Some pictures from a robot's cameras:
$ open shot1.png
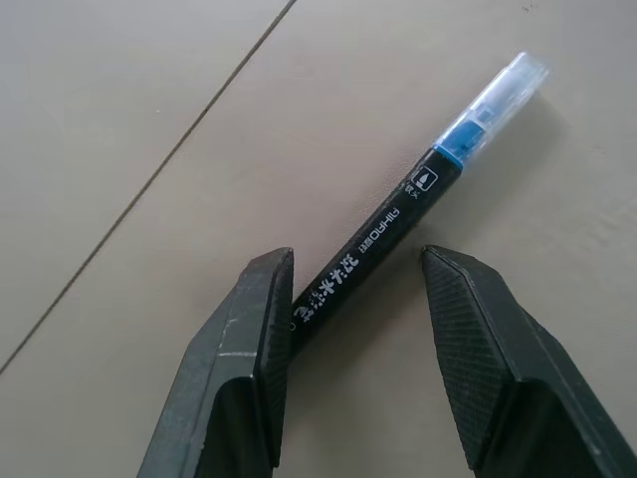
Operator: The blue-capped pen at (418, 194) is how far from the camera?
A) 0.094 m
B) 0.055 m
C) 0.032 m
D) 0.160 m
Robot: A)
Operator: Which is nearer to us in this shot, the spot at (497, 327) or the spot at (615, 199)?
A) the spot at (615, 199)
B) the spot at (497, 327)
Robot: B)
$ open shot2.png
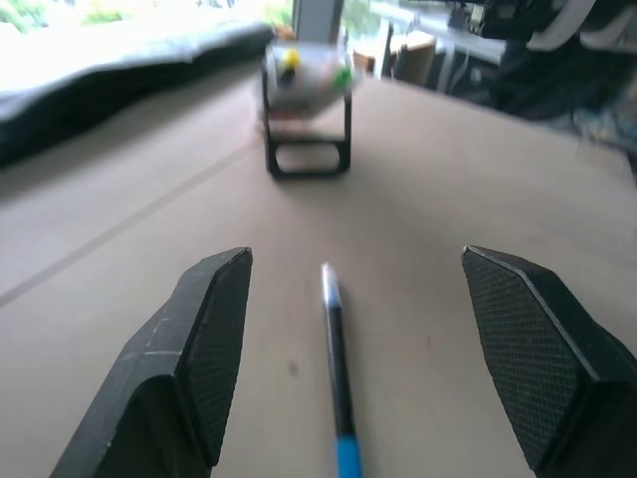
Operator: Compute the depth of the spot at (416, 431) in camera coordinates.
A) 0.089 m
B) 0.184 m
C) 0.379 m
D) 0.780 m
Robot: B)
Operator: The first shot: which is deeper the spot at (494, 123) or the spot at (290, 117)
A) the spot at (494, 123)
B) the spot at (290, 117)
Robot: B)
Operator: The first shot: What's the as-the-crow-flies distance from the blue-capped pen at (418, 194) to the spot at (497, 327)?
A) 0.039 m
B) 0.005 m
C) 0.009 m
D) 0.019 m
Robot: A)
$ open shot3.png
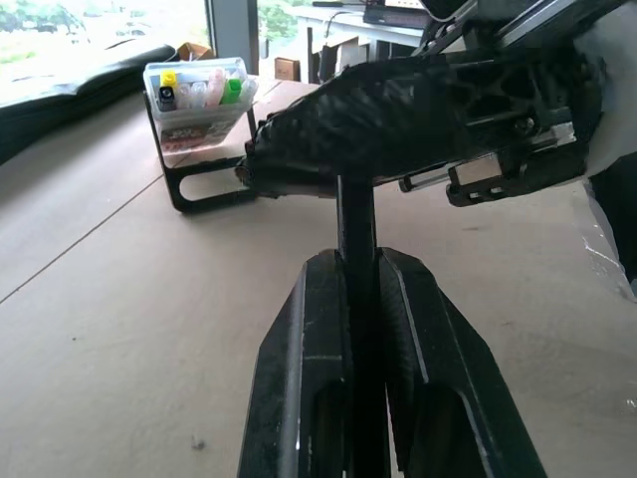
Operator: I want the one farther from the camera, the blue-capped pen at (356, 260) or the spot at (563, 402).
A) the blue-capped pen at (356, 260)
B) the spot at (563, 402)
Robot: B)
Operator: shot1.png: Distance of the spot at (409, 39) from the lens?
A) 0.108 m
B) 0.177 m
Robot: A)
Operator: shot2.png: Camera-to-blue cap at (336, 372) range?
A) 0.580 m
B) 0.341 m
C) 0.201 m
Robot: C)
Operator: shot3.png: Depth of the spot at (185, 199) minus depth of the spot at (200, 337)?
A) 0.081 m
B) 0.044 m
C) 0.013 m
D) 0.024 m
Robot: A)
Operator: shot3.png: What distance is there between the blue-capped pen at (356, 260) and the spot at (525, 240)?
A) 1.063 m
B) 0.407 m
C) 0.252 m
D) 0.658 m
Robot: C)
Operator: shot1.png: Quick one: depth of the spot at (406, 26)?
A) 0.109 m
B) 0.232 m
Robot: A)
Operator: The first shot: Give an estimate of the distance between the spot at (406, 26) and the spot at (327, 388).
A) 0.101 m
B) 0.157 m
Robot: A)
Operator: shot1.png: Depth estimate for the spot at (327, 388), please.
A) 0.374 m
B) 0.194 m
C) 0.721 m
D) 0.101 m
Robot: D)
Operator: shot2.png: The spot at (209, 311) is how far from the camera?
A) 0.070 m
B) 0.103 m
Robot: A)
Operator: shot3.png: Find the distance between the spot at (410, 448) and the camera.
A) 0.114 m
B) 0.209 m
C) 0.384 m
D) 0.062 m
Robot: D)
